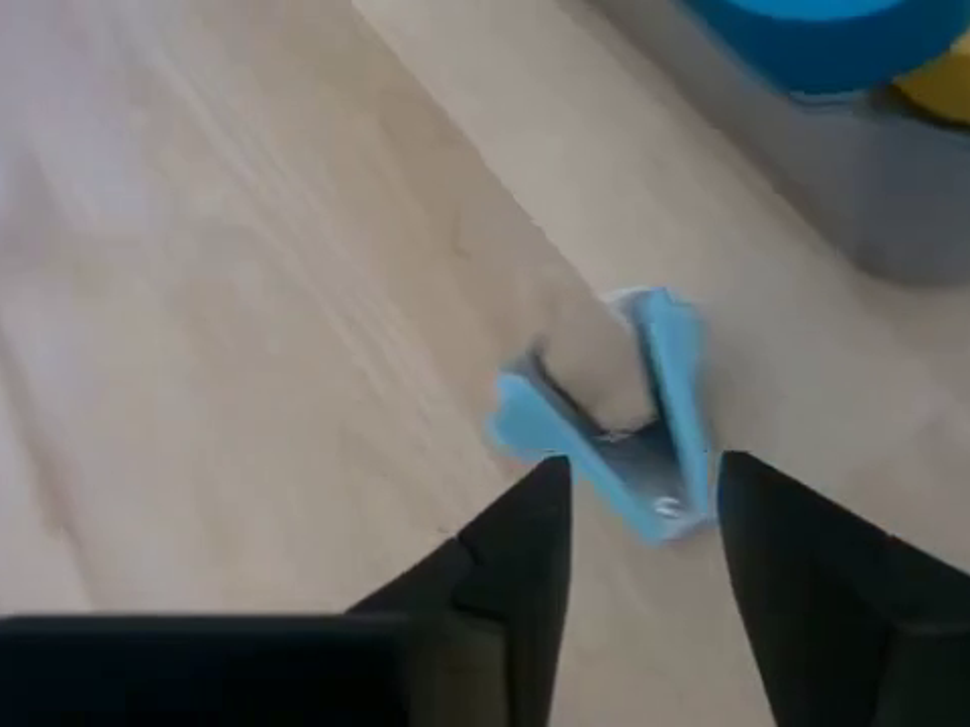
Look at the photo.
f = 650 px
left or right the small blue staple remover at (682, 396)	right
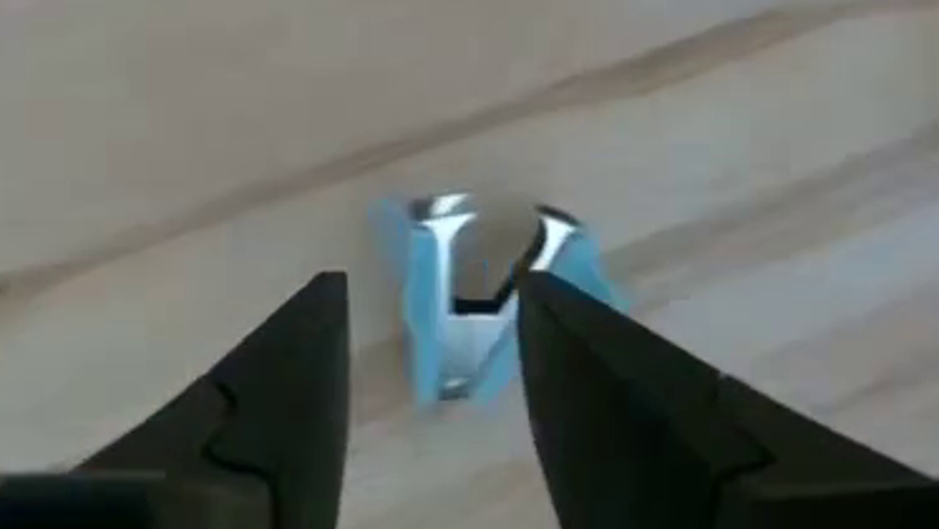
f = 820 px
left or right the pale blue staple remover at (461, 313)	right
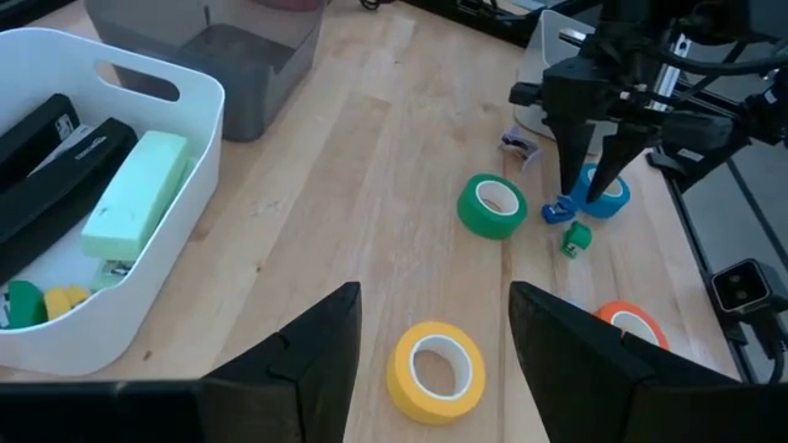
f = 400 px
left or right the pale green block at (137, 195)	left
